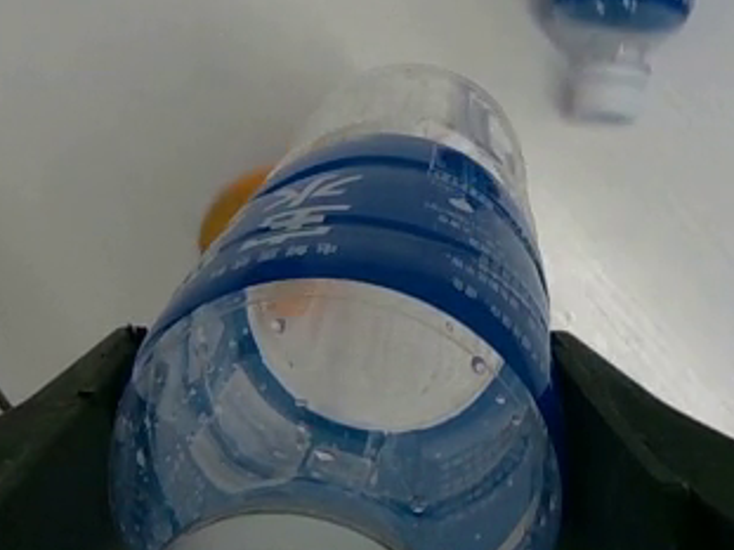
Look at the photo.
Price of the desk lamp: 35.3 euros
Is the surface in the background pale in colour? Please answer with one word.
Yes

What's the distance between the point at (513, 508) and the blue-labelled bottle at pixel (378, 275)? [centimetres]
3.1

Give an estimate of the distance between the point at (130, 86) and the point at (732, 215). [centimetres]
29.2

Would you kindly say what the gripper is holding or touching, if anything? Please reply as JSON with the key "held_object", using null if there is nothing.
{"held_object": "clear plastic bottle with a blue label"}

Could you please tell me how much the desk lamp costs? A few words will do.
35.3 euros

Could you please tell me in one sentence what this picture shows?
A clear plastic bottle with a blue label is between two dark gripper fingers over a pale surface, with part of another bottle at the top right and a rounded orange object partly hidden behind the nearer one.

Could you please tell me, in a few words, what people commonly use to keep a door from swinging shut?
A doorstop

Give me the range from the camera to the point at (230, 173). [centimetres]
44.5

